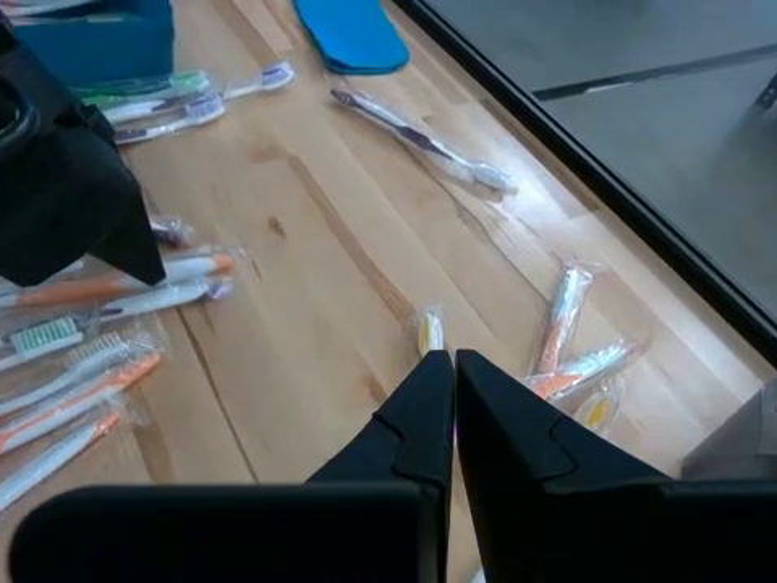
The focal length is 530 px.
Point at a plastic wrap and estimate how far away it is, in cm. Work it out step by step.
Pixel: (471, 170)
Edge pixels: (332, 91), (510, 192)
Size in pixels = √((510 − 332)² + (192 − 91)²) = 205 px
True size ≈ 18.7 cm
Depth = focal length × true size / size in pixels = 530 × 18.7 / 205 = 48.3 cm
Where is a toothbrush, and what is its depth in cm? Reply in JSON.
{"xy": [39, 468], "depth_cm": 25.0}
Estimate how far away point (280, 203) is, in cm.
39.4
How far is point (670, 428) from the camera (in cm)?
34.1
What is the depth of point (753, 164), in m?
2.284
